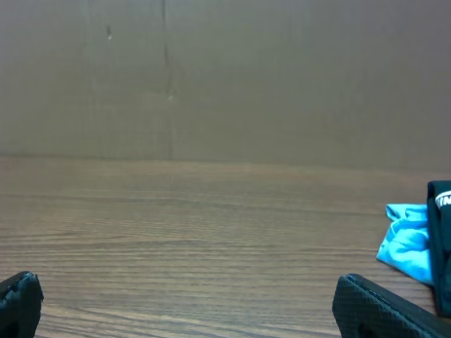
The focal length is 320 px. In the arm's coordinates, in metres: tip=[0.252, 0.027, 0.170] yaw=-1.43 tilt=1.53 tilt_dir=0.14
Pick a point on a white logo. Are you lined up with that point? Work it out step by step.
White logo: at (446, 198)
Spot straight below the gripper: below the picture
Error right in the picture ≈ 0.289 m
Error up in the picture ≈ 0.235 m
Picture right, in the arm's axes = (cos(yaw), sin(yaw)) = (cos(-1.43), sin(-1.43)) = (0.140, -0.990)
Picture up, in the arm's axes = (-sin(yaw), cos(yaw)) = (0.990, 0.140)
Move = error right * picture right + error up * picture up = 0.289 * (0.140, -0.990) + 0.235 * (0.990, 0.140) = (0.273, -0.253) m
Goal = tip + move = (0.252, 0.027) + (0.273, -0.253) = (0.525, -0.226) m
Length of the move = sqrt(0.273^2 + (-0.253)^2) = 0.372 m
Lined up (within 0.02 m)? 0.372 >= 0.02, so no
